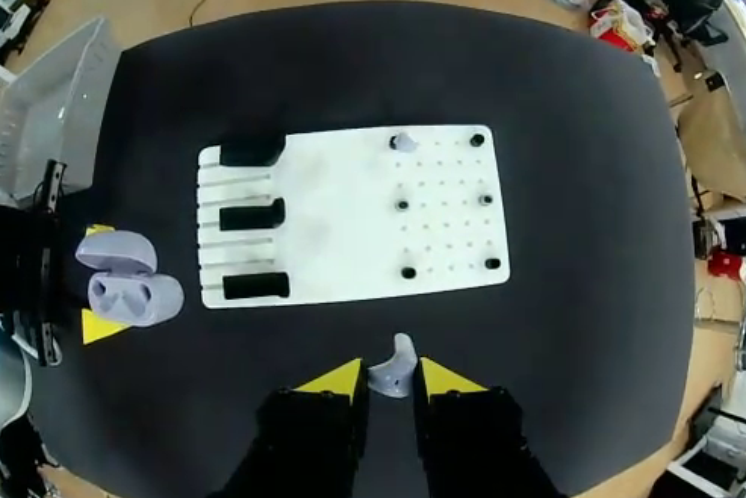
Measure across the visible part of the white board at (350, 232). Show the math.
Actual size: about 15.8 cm
Endpoints: (343, 130), (356, 299)
Size in the image = sqrt((356 - 343)^2 + (299 - 130)^2) = 169 px
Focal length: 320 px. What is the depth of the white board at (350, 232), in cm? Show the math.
Depth = focal length * actual size / size in the image = 320 * 15.8 / 169 = 29.9 cm
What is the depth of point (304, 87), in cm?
29.0
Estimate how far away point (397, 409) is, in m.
0.285
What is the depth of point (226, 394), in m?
0.264
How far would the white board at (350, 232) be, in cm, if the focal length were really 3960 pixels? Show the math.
Depth = focal length * actual size / size in the image = 3960 * 15.8 / 169 = 370.2 cm
